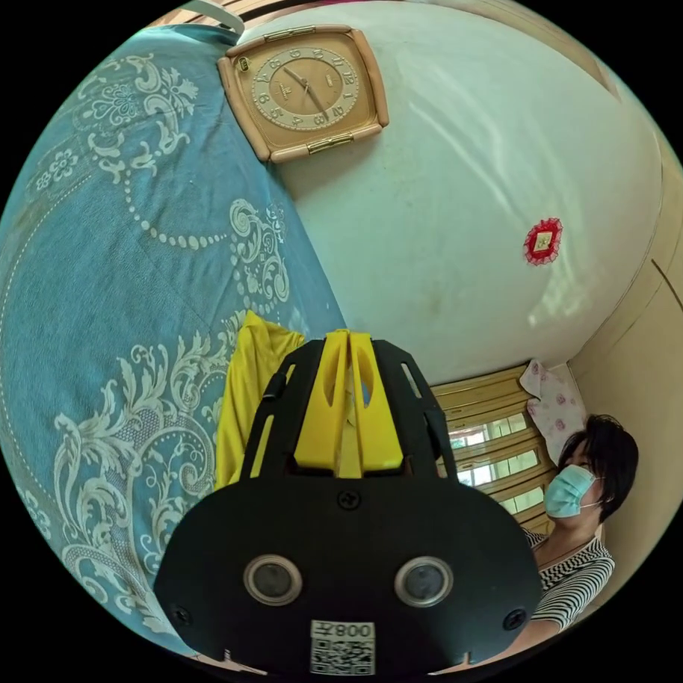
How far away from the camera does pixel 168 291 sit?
22.7cm

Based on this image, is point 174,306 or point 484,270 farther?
point 484,270

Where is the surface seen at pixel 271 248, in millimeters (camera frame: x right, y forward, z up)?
(-196, 536, 258)

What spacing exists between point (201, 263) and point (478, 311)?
1560mm

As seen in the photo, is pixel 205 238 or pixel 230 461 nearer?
pixel 230 461

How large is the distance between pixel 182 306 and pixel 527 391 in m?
2.901

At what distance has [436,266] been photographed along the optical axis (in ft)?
3.307

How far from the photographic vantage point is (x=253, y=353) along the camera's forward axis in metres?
0.366

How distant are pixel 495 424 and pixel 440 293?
1773mm

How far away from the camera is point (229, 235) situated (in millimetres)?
364

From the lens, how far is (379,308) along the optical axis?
4.145 feet

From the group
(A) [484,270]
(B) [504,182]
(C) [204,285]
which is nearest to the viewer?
(C) [204,285]

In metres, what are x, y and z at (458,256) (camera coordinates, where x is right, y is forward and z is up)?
(0.611, 0.946, 0.445)

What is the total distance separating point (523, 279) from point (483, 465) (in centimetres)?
189.0

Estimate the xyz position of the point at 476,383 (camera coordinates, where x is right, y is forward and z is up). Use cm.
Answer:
(157.0, 212.2, -49.6)

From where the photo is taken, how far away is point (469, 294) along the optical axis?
1.165 meters

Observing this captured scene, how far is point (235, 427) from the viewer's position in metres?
0.274

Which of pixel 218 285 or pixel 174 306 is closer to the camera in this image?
pixel 174 306

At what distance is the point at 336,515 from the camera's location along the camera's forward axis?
0.044 m

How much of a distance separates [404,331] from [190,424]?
4.622 ft

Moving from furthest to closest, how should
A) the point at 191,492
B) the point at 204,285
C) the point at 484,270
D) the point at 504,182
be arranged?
1. the point at 484,270
2. the point at 504,182
3. the point at 204,285
4. the point at 191,492

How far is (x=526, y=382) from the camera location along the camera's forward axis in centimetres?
184.3

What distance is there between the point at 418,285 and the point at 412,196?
51.4cm
